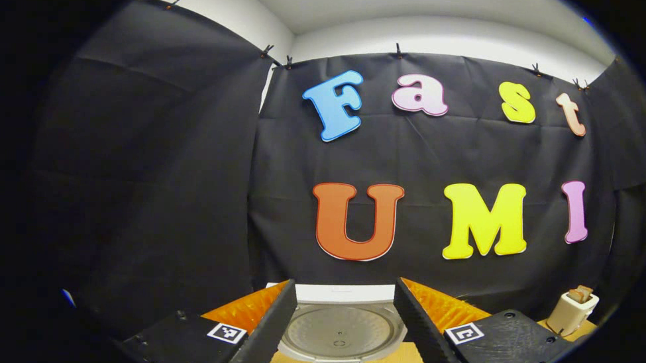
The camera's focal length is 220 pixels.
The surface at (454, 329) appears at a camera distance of 55 millimeters.
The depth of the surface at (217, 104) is 686 millimeters.
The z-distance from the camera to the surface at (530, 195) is 495 millimeters.
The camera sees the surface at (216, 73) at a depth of 655 millimeters.
